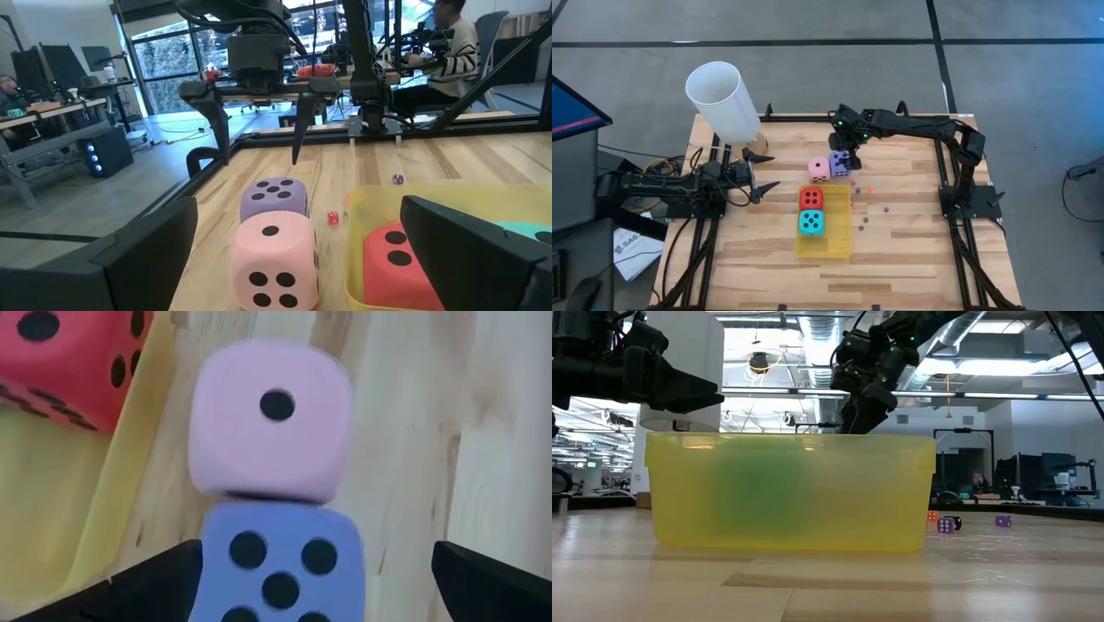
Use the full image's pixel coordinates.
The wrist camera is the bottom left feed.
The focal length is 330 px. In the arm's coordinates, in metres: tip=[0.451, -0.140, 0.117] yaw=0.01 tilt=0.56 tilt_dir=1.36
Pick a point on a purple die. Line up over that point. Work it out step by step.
Purple die: pixel (279, 588)
Spot straight below the gripper: (299, 553)
Offset right in the image ≈ -0.009 m
Offset up in the image ≈ -0.016 m
Image right, in the arm's axes = (cos(yaw), sin(yaw)) = (cos(0.01), sin(0.01)) = (1.000, 0.010)
Image up, in the arm's axes = (-sin(yaw), cos(yaw)) = (-0.010, 1.000)
Move = offset right × image right + offset up × image up = -0.009 × (1.000, 0.010) + (-0.016) × (-0.010, 1.000) = (-0.009, -0.016) m
New position = tip + move = (0.451, -0.140) + (-0.009, -0.016) = (0.442, -0.156) m
Distance to move = √((-0.009)² + (-0.016)²) = 0.018 m
Lined up already (within 0.02 m)? 0.018 < 0.02, so yes
